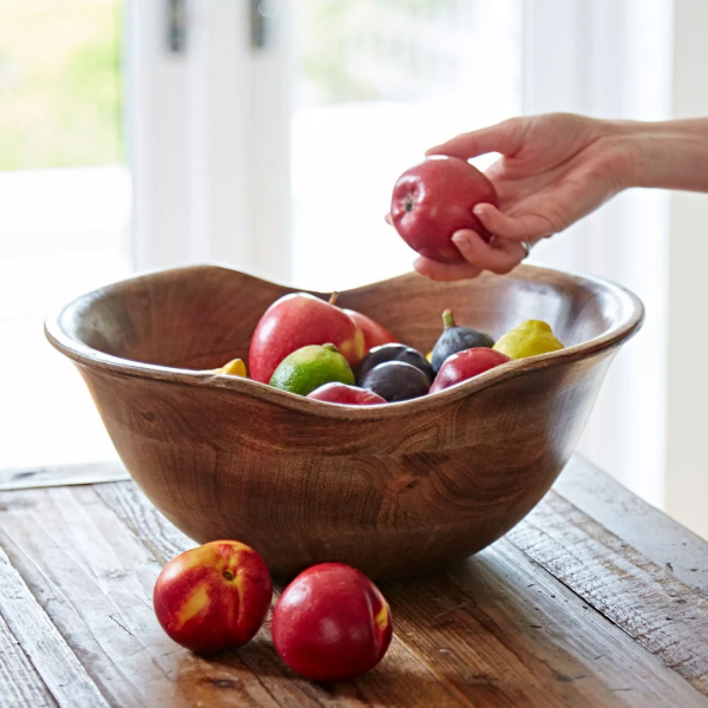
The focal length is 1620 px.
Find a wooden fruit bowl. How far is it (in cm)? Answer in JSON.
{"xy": [343, 450], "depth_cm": 94.2}
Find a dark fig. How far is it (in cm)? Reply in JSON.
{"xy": [393, 356], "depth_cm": 110.3}
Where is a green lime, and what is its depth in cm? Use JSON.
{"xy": [312, 369], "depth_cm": 105.5}
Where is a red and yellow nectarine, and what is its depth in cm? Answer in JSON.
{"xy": [214, 596], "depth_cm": 93.7}
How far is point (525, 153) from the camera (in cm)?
131.0
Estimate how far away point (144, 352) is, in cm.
119.6
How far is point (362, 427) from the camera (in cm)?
93.1
